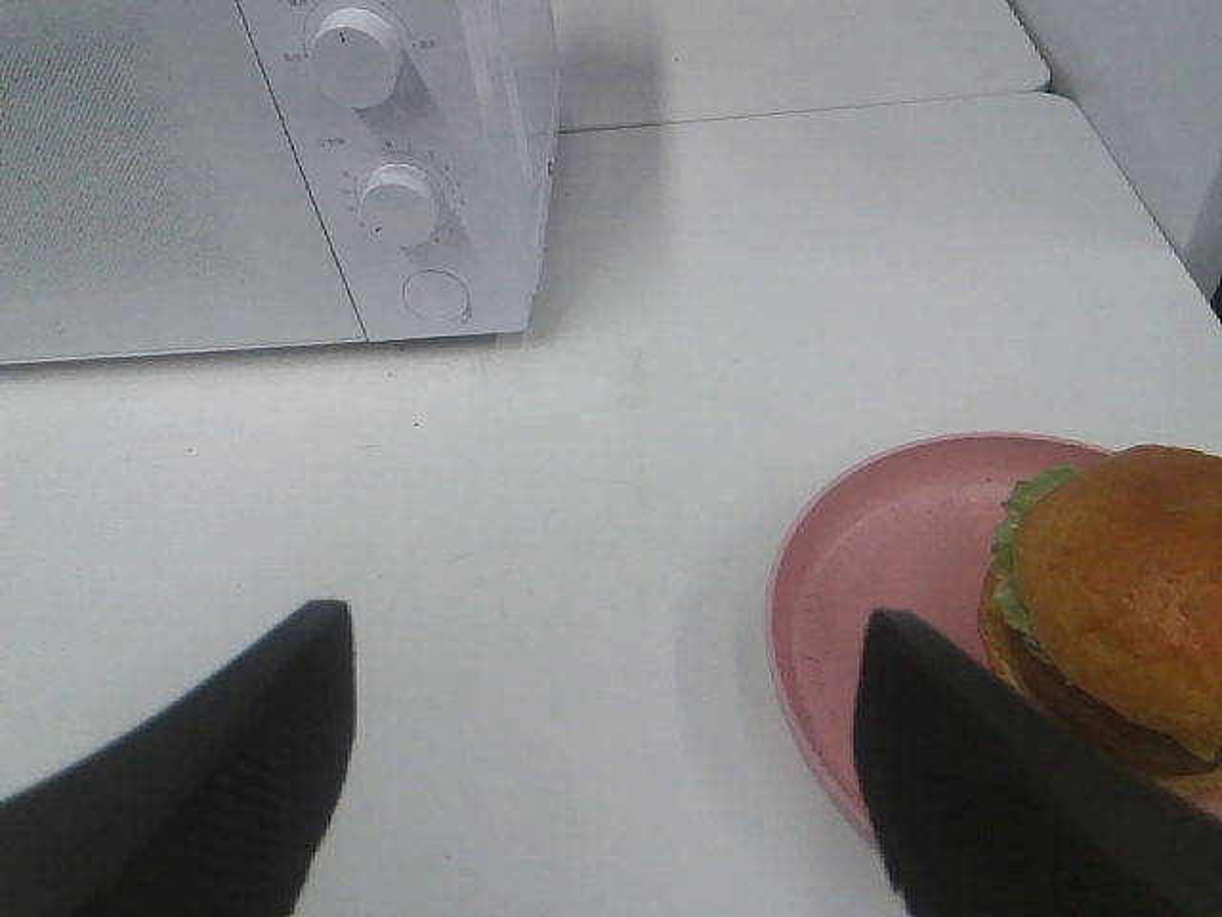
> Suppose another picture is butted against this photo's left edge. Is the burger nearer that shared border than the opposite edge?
No
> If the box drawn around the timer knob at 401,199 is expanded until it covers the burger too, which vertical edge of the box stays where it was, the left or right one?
Left
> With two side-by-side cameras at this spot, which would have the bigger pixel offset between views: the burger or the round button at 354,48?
The burger
